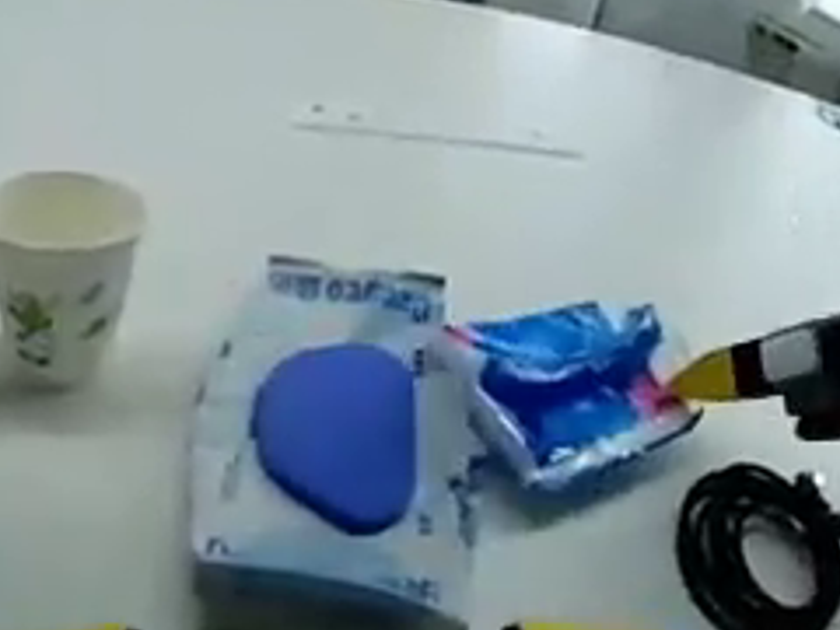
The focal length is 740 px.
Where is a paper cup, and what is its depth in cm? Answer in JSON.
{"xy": [64, 323], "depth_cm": 29.8}
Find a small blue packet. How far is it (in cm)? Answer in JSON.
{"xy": [568, 404], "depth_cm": 34.0}
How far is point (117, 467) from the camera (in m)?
0.297
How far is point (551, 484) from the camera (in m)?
0.316
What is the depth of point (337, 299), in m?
0.398
